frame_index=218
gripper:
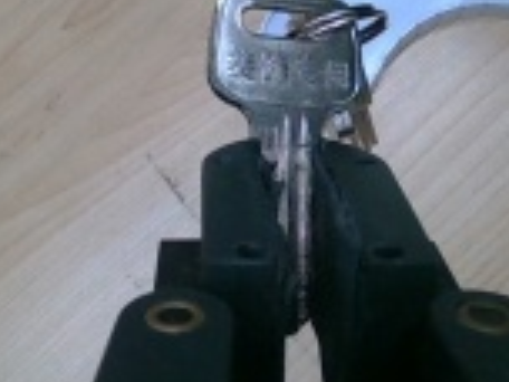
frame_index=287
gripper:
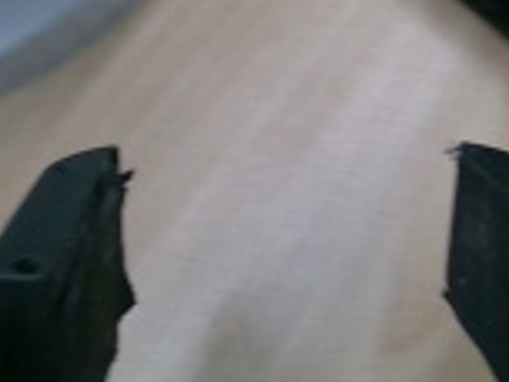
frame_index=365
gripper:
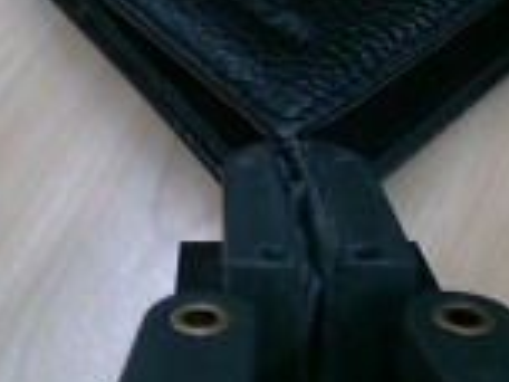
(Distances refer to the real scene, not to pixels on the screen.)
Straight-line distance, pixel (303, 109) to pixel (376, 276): 3.2 cm.
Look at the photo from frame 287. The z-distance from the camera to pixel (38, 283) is 7.1 cm.
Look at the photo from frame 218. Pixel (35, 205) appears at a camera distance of 35.3 cm.
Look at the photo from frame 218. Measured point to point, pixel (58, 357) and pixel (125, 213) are 7.5 cm apart.
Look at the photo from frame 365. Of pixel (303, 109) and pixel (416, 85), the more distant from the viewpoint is pixel (416, 85).
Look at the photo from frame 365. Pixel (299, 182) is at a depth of 9.3 cm.
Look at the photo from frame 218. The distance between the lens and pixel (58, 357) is 34.4 cm.
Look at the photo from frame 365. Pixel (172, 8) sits 11.3 cm from the camera.
